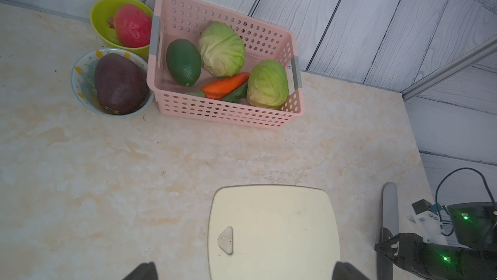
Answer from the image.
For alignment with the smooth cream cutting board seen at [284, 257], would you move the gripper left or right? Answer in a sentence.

Measured against the claw, the smooth cream cutting board lies right.

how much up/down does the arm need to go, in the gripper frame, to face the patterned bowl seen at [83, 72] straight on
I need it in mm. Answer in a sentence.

For the arm to point straight at the patterned bowl seen at [83, 72], its up/down shift in the gripper's own frame is 60 mm up.

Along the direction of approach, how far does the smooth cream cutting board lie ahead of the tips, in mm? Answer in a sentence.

Along the tool axis, the smooth cream cutting board sits beyond the tool tip by 188 mm.

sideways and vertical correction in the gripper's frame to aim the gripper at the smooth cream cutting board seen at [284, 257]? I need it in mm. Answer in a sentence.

The alignment correction needed for the smooth cream cutting board seen at [284, 257] in the gripper's own frame is 96 mm right and 250 mm down.

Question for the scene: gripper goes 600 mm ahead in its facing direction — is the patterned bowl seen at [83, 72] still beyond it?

no

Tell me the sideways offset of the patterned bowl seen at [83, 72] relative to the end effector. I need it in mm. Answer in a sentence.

Centering the tool tip on the patterned bowl seen at [83, 72] calls for a sideways translation of 247 mm left.

